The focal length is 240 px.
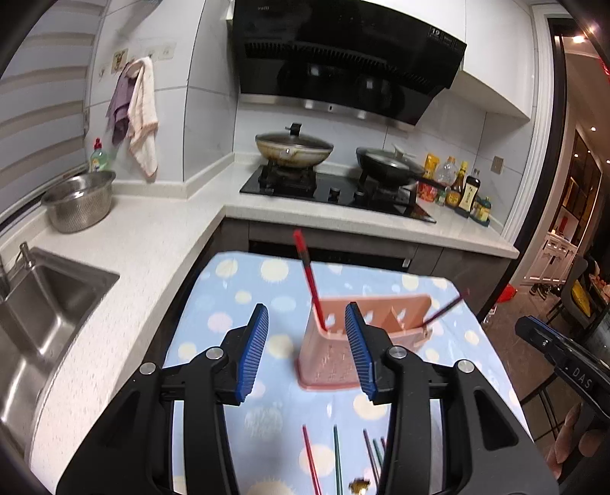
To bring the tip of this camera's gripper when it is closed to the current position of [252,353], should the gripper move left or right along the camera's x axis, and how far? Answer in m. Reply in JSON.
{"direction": "left", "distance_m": 0.021}

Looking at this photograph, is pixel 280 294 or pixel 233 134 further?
pixel 233 134

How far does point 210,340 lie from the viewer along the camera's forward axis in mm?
344

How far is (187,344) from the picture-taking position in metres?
0.326

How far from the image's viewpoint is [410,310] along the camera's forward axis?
328 millimetres

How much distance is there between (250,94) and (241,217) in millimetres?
685

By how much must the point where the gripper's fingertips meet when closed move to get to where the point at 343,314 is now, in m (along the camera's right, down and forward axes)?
(0.051, 0.056, 0.172)

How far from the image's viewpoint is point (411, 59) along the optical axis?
61.6cm

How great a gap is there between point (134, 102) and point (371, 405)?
901 millimetres

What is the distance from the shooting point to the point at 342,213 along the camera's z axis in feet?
2.464

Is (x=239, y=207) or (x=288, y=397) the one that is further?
(x=239, y=207)

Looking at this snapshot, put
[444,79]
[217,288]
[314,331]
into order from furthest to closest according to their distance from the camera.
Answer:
[444,79], [217,288], [314,331]

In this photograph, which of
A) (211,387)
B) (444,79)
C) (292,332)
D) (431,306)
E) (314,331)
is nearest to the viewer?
(211,387)

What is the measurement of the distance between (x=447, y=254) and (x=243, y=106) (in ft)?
3.852

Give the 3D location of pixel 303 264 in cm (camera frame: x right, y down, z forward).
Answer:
(-0.2, 1.9, 24.5)

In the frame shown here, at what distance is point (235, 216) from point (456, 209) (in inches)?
42.78

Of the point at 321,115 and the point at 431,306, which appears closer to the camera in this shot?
the point at 431,306

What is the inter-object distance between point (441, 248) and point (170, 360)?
0.898 meters

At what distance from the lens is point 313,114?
1.053 m

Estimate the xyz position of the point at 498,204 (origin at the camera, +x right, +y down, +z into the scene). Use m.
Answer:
(1.062, -0.235, 0.948)

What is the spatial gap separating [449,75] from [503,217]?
0.773 meters

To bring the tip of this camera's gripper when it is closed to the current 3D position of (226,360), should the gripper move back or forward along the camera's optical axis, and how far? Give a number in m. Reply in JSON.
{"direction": "back", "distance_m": 0.057}

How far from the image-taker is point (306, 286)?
0.496 metres

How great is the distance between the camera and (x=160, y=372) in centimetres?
6.5

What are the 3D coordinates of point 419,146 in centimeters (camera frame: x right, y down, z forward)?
(64.7, -56.9, 112.6)

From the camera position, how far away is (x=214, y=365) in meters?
0.069

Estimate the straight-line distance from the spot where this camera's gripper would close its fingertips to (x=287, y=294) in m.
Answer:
0.349
